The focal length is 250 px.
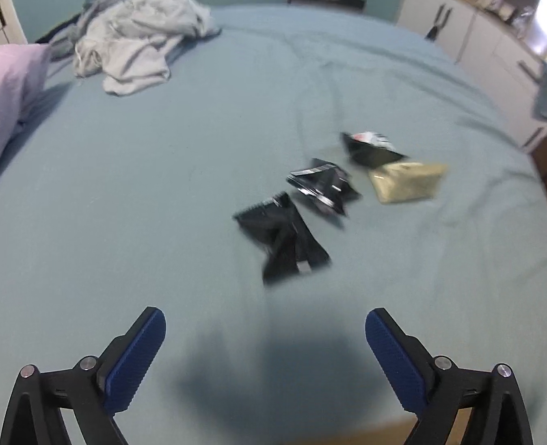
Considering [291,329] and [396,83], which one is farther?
[396,83]

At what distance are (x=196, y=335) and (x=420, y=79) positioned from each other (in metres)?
0.532

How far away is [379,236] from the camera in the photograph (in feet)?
0.710

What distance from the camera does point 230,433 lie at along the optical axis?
0.448 feet

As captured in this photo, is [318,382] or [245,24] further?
[245,24]

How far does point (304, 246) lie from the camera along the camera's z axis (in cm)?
17.7

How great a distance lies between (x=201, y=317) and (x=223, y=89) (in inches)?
10.73

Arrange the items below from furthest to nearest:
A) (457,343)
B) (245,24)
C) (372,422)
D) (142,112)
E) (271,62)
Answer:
(245,24) > (271,62) > (142,112) > (457,343) > (372,422)

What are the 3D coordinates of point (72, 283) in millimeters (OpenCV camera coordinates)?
(-186, 54, 173)

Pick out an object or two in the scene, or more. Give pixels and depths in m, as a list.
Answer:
- tan packet [407,183]: 0.208 m
- bed [148,187]: 0.221 m

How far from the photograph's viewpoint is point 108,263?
18.6 cm

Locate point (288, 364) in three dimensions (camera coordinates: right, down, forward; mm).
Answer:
(12, 105, 165)

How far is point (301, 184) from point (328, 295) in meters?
0.091

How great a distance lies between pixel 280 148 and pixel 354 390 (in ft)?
0.768

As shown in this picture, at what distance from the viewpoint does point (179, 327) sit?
0.170 meters

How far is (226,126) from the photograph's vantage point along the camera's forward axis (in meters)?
0.260

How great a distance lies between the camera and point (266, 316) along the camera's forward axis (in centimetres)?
18.0

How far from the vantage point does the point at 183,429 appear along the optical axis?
0.134 meters
